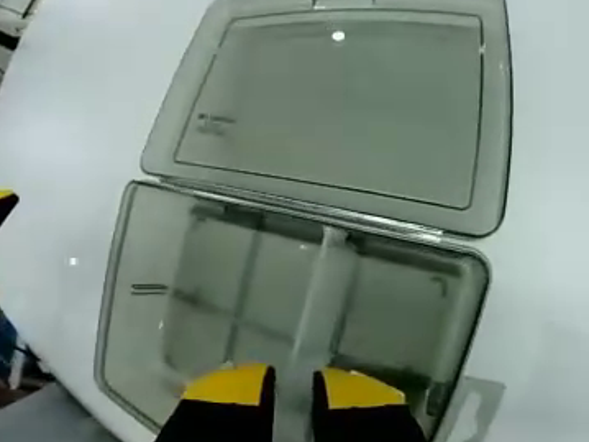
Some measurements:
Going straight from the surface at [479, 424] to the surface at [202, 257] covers 158 mm.
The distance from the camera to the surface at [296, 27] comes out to 158 mm.
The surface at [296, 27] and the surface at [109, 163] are 177 mm apart.
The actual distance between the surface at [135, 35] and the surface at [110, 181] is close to 141 mm.
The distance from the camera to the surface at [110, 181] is 237 mm.
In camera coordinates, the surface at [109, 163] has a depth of 241 mm.
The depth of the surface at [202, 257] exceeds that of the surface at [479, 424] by 102 mm.
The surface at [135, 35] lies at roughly 259 mm from the camera.
